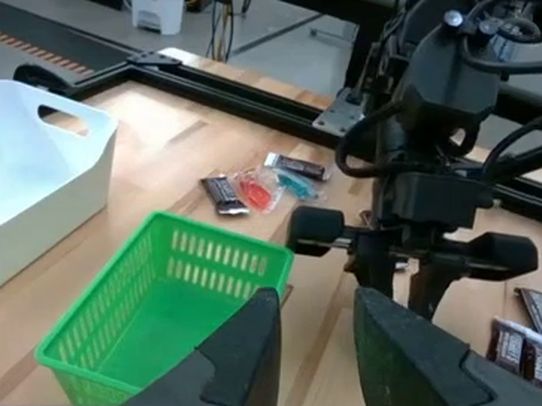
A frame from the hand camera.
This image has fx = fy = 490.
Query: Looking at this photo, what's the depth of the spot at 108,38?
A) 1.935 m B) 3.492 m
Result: B
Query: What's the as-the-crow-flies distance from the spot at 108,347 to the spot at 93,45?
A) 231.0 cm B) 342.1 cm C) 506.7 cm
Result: B
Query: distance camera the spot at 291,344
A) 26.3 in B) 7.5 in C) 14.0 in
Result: C
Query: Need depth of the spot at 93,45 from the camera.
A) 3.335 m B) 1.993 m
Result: A
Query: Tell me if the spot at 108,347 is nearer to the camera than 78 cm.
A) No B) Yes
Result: B
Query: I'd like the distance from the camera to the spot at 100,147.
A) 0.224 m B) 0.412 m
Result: B
